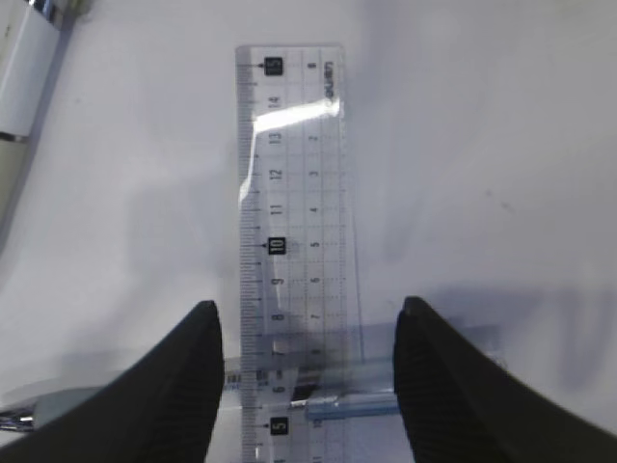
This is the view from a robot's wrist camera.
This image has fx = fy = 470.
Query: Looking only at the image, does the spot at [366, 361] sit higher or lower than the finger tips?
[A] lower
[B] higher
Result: [A]
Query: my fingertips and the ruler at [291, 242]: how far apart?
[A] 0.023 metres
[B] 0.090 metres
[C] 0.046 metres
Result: [A]
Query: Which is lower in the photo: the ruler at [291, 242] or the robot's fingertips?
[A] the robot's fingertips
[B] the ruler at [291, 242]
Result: [A]
